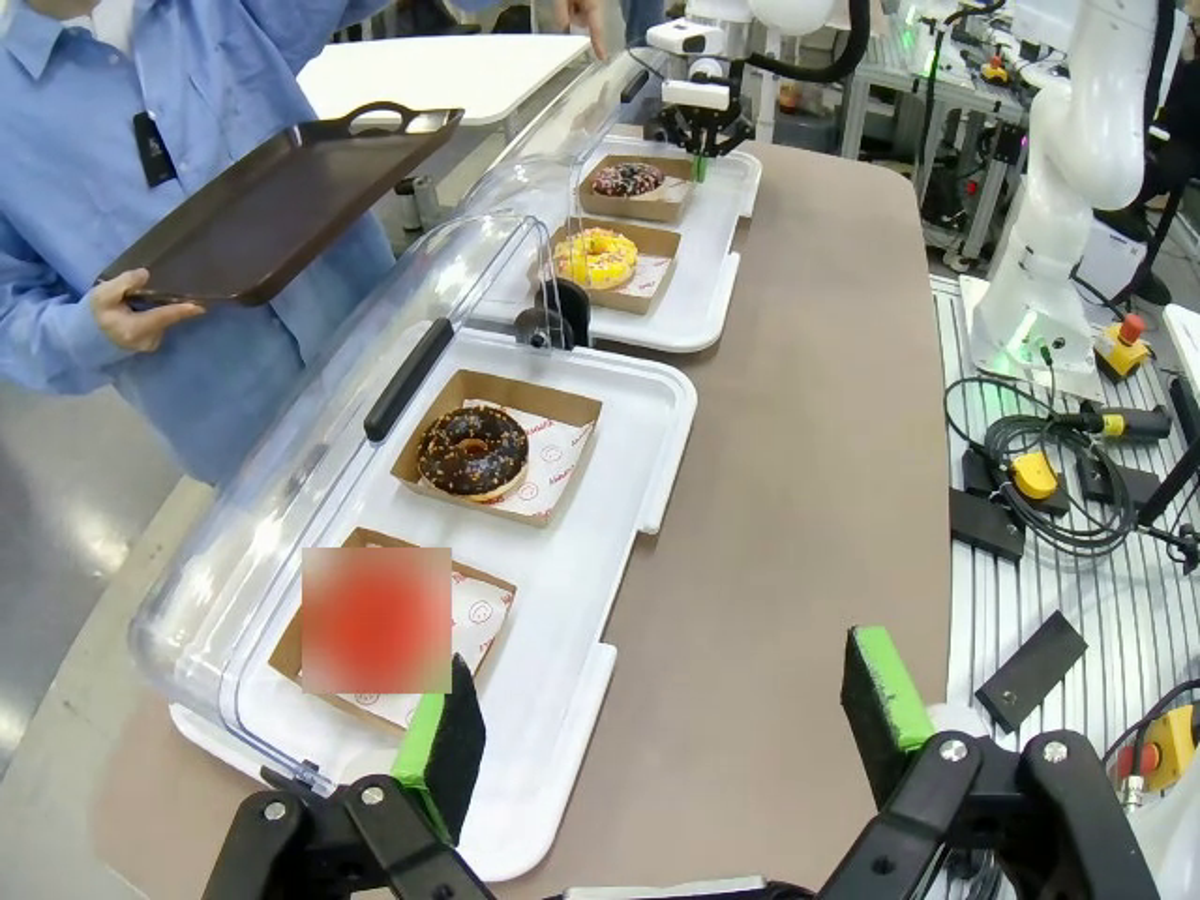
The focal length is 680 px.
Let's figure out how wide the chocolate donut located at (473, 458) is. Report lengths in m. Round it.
Approximately 0.09 m.
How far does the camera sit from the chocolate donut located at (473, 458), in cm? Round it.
Approximately 54 cm.
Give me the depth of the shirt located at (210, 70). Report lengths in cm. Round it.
Approximately 48 cm.
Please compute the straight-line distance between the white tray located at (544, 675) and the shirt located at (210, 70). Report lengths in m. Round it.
Approximately 0.60 m.
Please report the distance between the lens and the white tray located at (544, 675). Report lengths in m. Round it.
Approximately 0.45 m.
